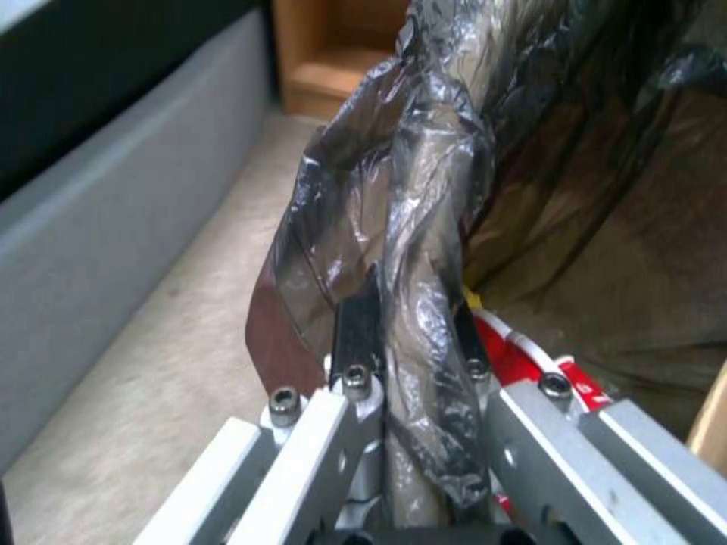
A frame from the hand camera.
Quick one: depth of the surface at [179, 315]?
~525 mm
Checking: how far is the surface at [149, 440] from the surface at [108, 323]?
~139 mm
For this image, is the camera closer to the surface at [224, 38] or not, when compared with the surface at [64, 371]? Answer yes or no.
no
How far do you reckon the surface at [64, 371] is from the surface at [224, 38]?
~444 mm
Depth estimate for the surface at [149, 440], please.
~421 mm
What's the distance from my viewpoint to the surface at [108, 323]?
~477 mm
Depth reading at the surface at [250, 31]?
~689 mm
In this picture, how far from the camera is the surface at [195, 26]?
~562 mm
